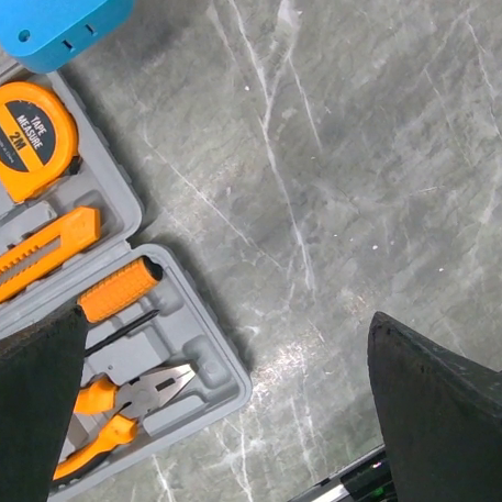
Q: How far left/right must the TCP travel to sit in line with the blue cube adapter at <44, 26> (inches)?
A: 3 in left
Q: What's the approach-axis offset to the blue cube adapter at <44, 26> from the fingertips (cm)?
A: 13 cm
